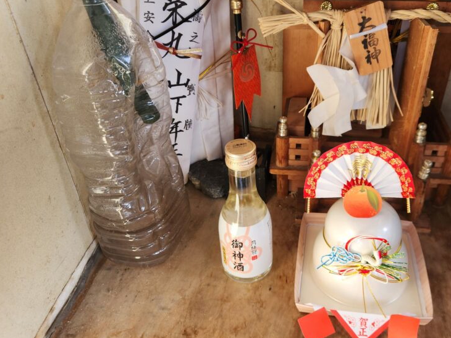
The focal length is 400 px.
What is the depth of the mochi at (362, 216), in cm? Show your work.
Endpoints: (362, 141), (350, 307)
True span ≈ 16.9 cm
Span in pixels = √((362 − 350)² + (307 − 141)²) = 166 px
Depth = focal length × true span ÷ span in pixels = 400 × 16.9 ÷ 166 = 40.7 cm
